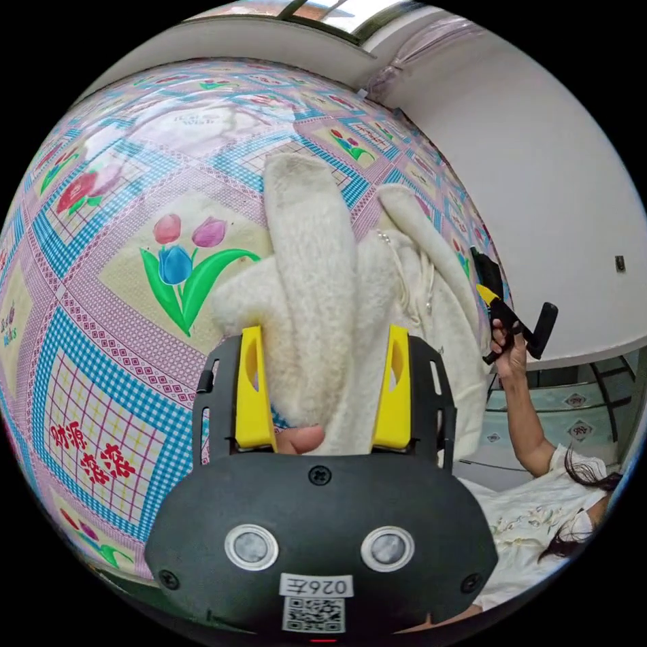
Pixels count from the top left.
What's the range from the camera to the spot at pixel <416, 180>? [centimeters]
It's about 47.6cm away.
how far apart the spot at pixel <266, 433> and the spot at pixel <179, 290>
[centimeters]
Somewhere around 16.2cm.
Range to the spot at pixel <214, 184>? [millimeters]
Its depth is about 181mm.
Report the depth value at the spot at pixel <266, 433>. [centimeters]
Its depth is about 6.3cm.
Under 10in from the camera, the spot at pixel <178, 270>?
yep
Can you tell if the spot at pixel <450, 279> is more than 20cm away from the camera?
yep
